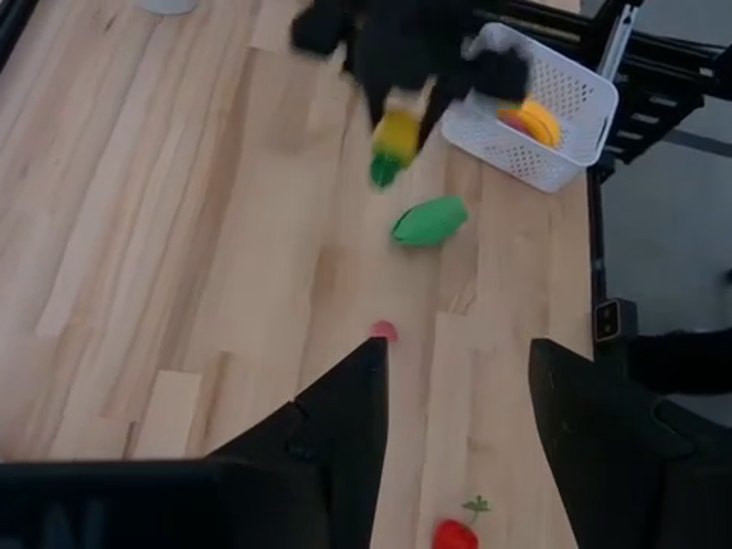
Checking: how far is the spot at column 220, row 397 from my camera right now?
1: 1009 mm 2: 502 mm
2
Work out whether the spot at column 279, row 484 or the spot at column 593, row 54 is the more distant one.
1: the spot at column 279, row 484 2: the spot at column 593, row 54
2
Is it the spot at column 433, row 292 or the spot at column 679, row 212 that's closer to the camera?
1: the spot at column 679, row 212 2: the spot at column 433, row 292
2
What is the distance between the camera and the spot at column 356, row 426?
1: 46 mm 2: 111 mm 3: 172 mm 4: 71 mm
4
